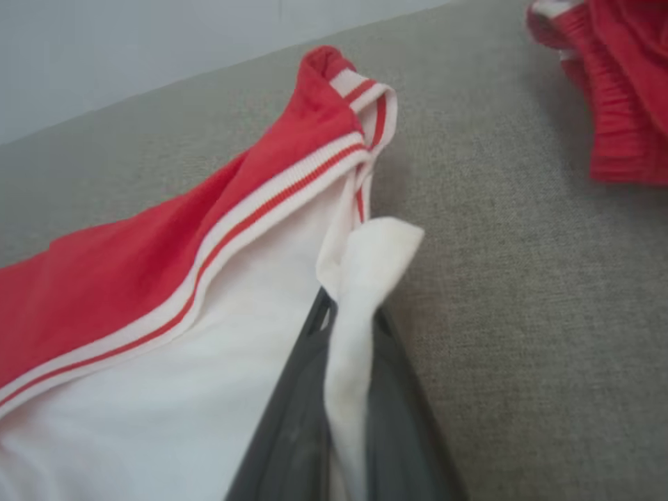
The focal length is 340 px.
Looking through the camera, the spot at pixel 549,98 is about 6.2 inches away.
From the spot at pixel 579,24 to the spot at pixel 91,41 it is 23.7 inches.
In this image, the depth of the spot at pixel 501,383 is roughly 3.8 inches.
